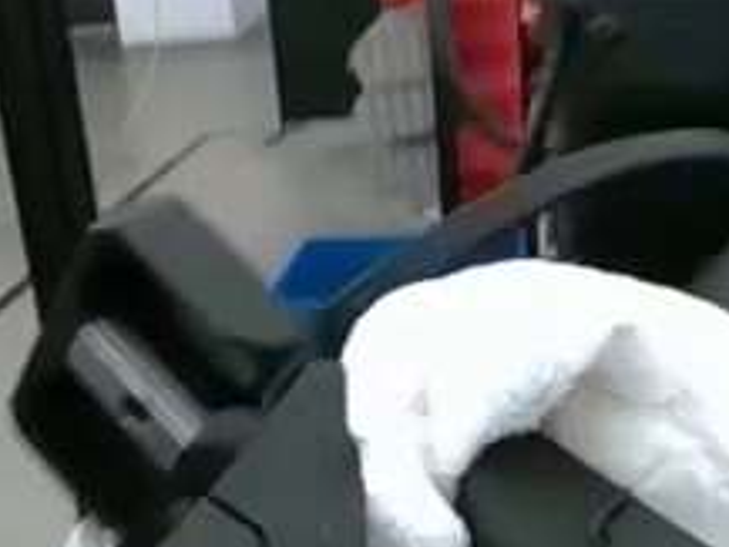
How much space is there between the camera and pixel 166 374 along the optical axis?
16.5 centimetres

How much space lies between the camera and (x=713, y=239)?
19.1cm

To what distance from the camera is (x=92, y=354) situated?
6.66 inches

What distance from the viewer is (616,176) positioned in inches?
7.34

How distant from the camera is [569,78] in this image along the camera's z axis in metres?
0.192

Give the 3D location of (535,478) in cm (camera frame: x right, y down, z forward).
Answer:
(1.2, 1.4, 7.9)

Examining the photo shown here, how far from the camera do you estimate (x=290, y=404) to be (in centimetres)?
9.4

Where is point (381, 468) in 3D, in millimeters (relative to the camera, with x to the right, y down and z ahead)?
(1, 14, 82)

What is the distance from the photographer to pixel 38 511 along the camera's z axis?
2.394 meters

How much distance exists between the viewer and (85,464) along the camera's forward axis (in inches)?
7.39

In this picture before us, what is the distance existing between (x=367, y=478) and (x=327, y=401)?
15 millimetres

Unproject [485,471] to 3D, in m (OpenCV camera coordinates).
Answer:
(0.009, 0.014, 0.081)

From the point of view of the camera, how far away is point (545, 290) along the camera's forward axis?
0.092 metres
